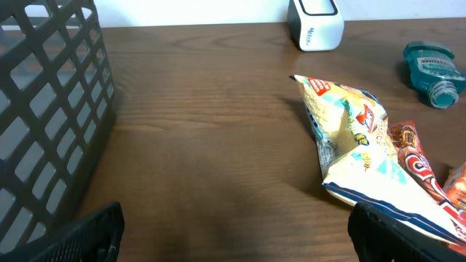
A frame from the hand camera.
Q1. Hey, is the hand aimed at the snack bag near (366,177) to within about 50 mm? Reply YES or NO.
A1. NO

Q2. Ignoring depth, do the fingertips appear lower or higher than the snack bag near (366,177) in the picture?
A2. lower

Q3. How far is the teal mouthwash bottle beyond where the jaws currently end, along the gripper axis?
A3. 285 mm

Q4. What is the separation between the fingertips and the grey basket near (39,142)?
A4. 150 mm

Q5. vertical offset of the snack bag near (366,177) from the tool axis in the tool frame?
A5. down 41 mm

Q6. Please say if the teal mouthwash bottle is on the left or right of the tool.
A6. right

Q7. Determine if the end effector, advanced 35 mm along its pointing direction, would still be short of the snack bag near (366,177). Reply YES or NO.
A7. YES

